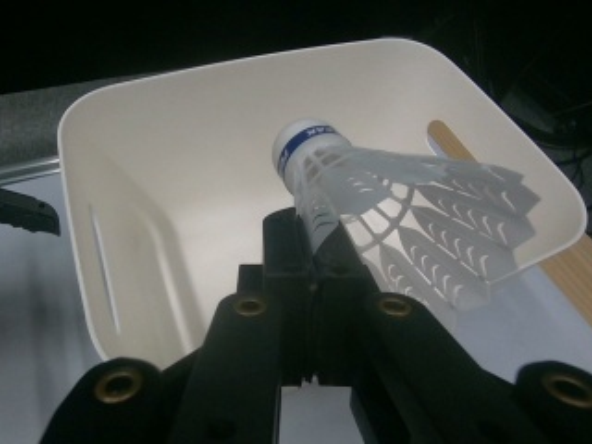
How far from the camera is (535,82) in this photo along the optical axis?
1.393 meters

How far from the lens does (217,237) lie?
349 mm

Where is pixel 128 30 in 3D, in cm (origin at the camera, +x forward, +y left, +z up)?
(111.9, 48.6, 55.6)

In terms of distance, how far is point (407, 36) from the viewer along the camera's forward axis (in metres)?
1.461

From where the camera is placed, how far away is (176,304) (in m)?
0.311

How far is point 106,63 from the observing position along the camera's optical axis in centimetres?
117.6

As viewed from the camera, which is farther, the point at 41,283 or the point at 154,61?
the point at 154,61

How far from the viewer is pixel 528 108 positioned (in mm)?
1507

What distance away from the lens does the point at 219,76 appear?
25.8cm

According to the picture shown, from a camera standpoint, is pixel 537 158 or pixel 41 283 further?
pixel 41 283

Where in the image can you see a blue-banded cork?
(296, 139)

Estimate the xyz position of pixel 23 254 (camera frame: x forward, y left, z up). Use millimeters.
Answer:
(316, 229, -27)

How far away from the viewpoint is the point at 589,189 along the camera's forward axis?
4.574 ft

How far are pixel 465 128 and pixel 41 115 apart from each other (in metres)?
1.339

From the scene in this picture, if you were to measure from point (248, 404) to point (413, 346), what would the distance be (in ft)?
0.088

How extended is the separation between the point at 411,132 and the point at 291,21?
3.691 feet

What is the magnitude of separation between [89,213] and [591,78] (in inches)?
58.17

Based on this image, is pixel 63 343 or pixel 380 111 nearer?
pixel 63 343
